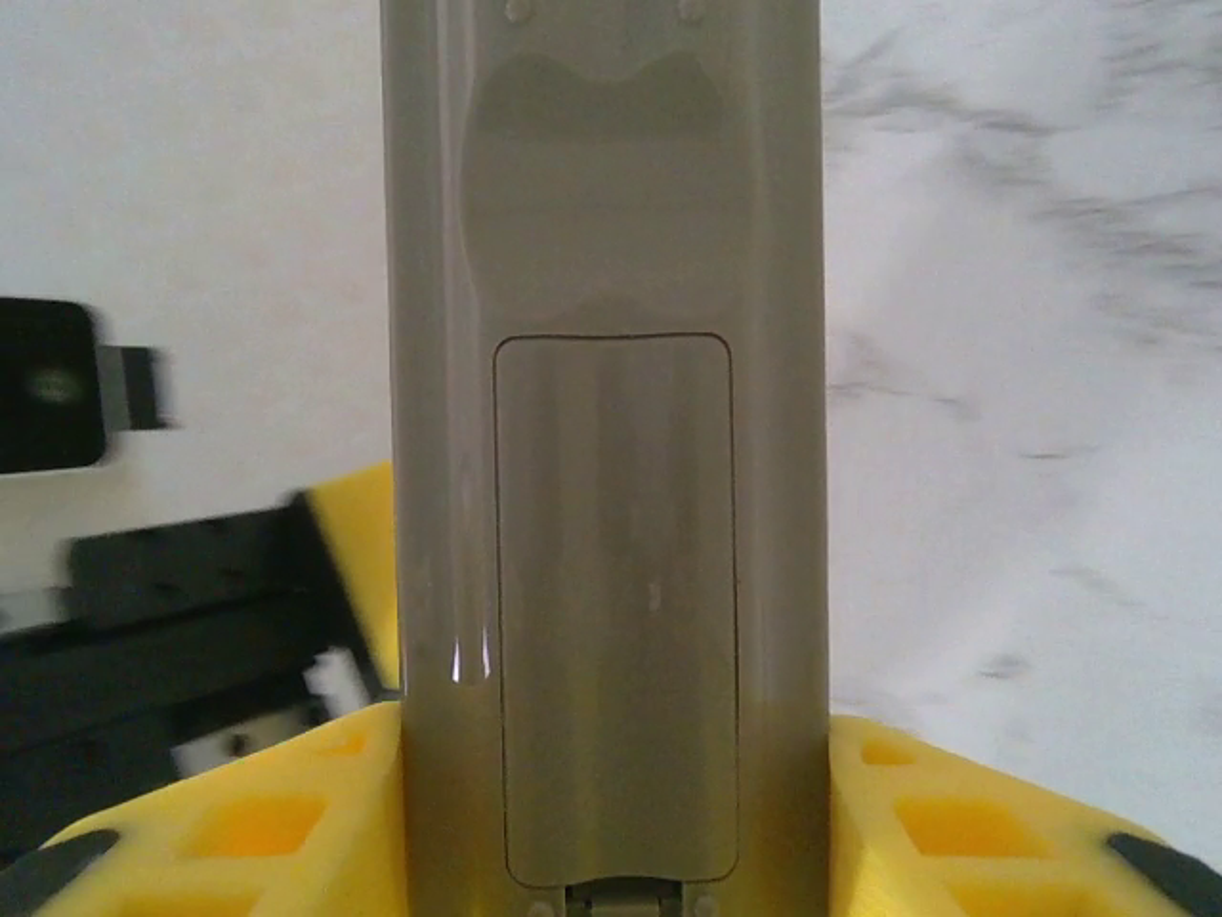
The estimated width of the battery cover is 2.5 centimetres.
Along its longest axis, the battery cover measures 5.6 centimetres.
